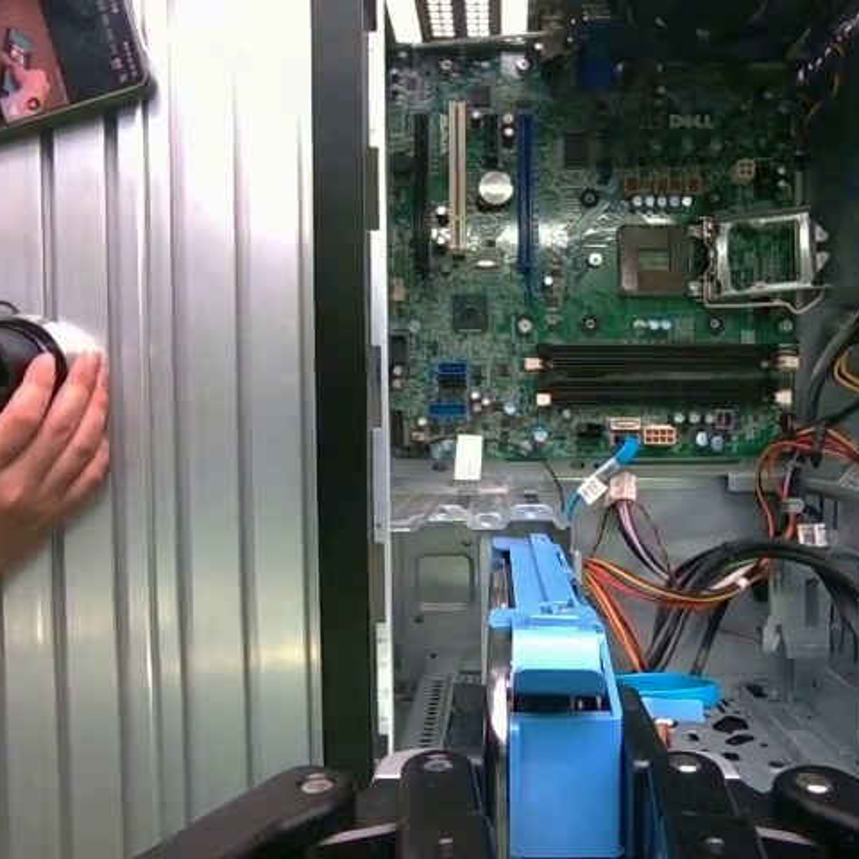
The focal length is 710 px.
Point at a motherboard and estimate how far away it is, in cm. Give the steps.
Pixel: (555, 183)
Edge pixels: (594, 65), (594, 455)
Apparent size = 455 − 65 = 390 px
True size ≈ 23.2 cm
Distance from the camera = focal length × true size ÷ apparent size = 710 × 23.2 ÷ 390 = 42.2 cm
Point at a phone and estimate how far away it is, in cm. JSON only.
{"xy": [22, 63], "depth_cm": 42.3}
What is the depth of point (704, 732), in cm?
39.0
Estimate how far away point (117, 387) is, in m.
0.438
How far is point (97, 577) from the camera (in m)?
0.440
